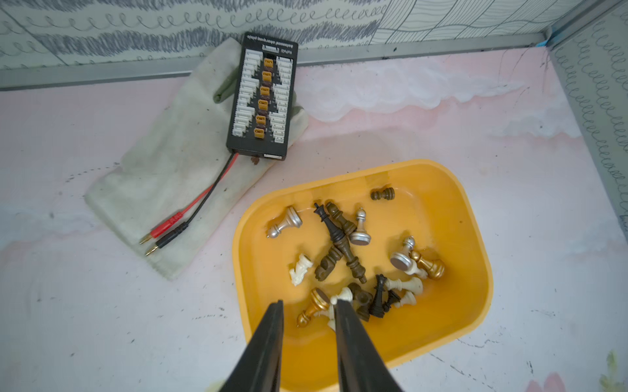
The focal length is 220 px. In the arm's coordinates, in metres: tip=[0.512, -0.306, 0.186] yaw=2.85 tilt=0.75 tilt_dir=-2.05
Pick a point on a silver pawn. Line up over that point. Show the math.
Silver pawn: pixel (358, 237)
Spot straight below the gripper: (287, 278)
Error right in the picture ≈ 0.078 m
Error up in the picture ≈ 0.040 m
Picture right, in the arm's axes = (cos(yaw), sin(yaw)) = (cos(2.85), sin(2.85)) = (-0.958, 0.287)
Picture up, in the arm's axes = (-sin(yaw), cos(yaw)) = (-0.287, -0.958)
Move = error right × picture right + error up × picture up = 0.078 × (-0.958, 0.287) + 0.040 × (-0.287, -0.958) = (-0.086, -0.016) m
Target = tip + move = (0.512, -0.306) + (-0.086, -0.016) = (0.426, -0.322) m
Distance to move = √((-0.086)² + (-0.016)²) = 0.087 m
Lined up to begin with (within 0.02 m)? 0.087 ≥ 0.02, so no
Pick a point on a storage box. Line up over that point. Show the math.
Storage box: pixel (428, 211)
Spot straight below the gripper: (287, 278)
Error right in the picture ≈ 0.179 m
Error up in the picture ≈ 0.072 m
Picture right, in the arm's axes = (cos(yaw), sin(yaw)) = (cos(2.85), sin(2.85)) = (-0.958, 0.287)
Picture up, in the arm's axes = (-sin(yaw), cos(yaw)) = (-0.287, -0.958)
Move = error right × picture right + error up × picture up = 0.179 × (-0.958, 0.287) + 0.072 × (-0.287, -0.958) = (-0.192, -0.018) m
Target = tip + move = (0.512, -0.306) + (-0.192, -0.018) = (0.320, -0.324) m
Distance to move = √((-0.192)² + (-0.018)²) = 0.193 m
Lined up to begin with (within 0.02 m)? 0.193 ≥ 0.02, so no
